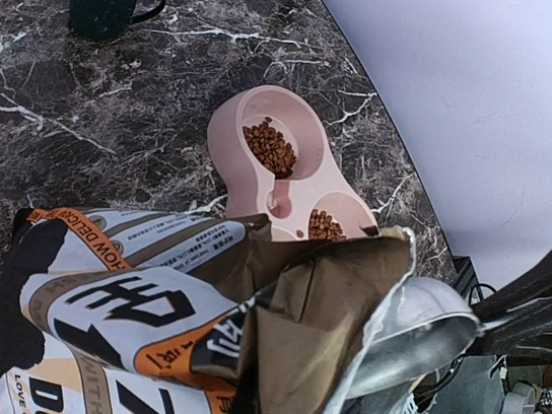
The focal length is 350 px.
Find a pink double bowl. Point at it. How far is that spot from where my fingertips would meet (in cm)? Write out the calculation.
Where the fingertips would meet: pixel (268, 376), depth ≈ 9.2 cm
Pink double bowl: pixel (317, 186), depth ≈ 42.4 cm
Ahead = object depth − fingertip depth = 42.4 − 9.2 = 33.2 cm
Right of the fingertips ≈ 6.7 cm
Down from the fingertips ≈ -6.1 cm
Total distance = √(ahead² + right² + down²) = √(33.2² + 6.7² + (-6.1)²) = 34.4 cm
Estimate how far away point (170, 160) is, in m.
0.391
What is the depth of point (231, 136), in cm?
39.4
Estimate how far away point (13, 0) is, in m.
0.329
